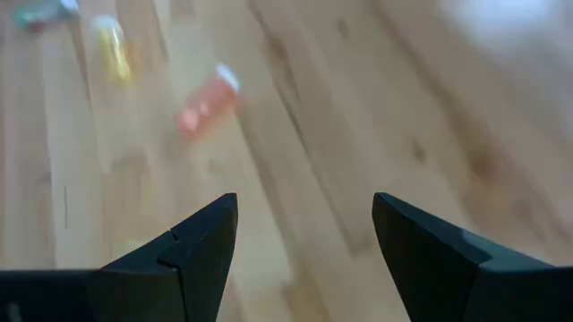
Where in the image do you see a red bottle, and how far from the camera (in meters)? (Use unknown if it's out of view.) Answer: (207, 106), 0.256 m
Work out how far point (191, 207) is from point (257, 299). Answer in meters. Number only. Answer: 0.087
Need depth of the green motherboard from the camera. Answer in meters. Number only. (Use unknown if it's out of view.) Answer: unknown
